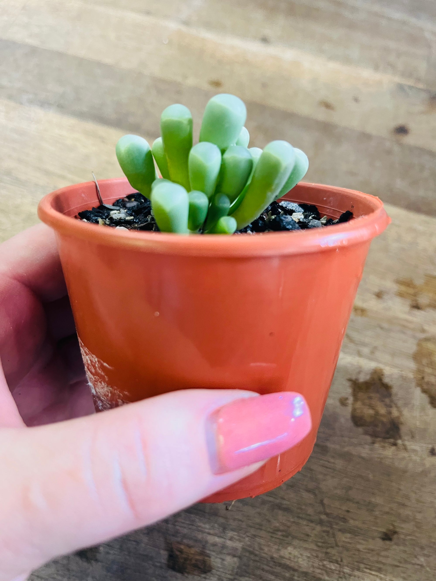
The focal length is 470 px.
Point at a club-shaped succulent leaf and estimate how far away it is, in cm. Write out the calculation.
Location: (266, 181)
Opposite edges: (239, 229), (288, 143)
Size in the image = √((288 - 239)² + (229 - 143)²) = 99 px
Actual size ≈ 2.0 cm
Depth = focal length × actual size / size in the image = 470 × 2.0 / 99 = 9.5 cm
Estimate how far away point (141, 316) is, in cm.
9.5
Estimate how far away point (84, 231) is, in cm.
9.0
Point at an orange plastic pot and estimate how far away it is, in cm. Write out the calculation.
Location: (215, 307)
Opposite edges: (70, 295), (346, 318)
Size in the image = √((346 - 70)² + (318 - 295)²) = 277 px
Actual size ≈ 5.6 cm
Depth = focal length × actual size / size in the image = 470 × 5.6 / 277 = 9.5 cm
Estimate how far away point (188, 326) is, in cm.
9.3
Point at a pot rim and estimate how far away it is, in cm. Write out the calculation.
Location: (224, 241)
Opposite edges: (41, 218), (381, 230)
Size in the image = √((381 - 41)² + (230 - 218)²) = 340 px
Actual size ≈ 6.3 cm
Depth = focal length × actual size / size in the image = 470 × 6.3 / 340 = 8.7 cm
